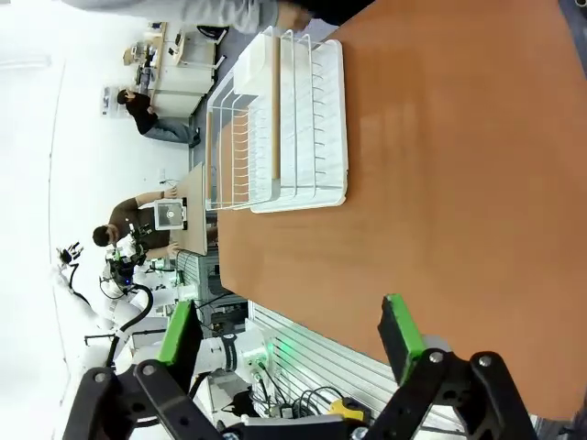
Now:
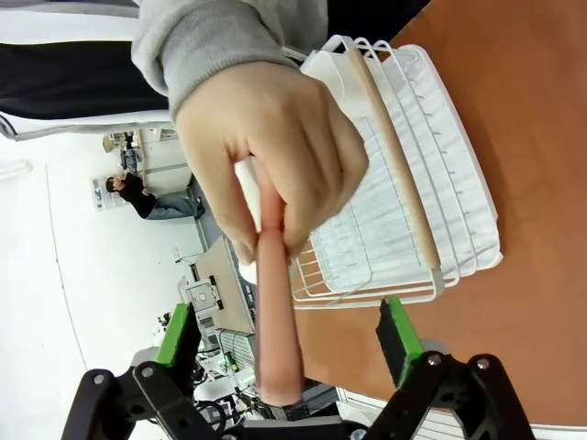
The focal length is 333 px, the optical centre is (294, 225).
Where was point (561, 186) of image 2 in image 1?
[391, 155]
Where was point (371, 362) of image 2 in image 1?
[264, 275]
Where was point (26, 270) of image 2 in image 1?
[19, 158]
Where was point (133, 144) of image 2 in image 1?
[151, 63]
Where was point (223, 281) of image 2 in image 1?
[192, 205]
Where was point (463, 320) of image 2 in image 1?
[320, 245]
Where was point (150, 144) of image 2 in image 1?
[167, 67]
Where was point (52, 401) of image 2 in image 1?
[11, 286]
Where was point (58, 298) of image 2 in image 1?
[42, 190]
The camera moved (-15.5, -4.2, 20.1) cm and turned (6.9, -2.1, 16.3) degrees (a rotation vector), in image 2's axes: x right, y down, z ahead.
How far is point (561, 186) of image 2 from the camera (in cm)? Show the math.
Match in image 1: (391, 155)
Lens distortion: too large to triangulate
Estimated depth: about 27.5 cm
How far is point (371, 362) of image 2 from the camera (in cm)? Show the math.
Match in image 1: (264, 275)
Lens distortion: too large to triangulate
Estimated depth: about 65.0 cm
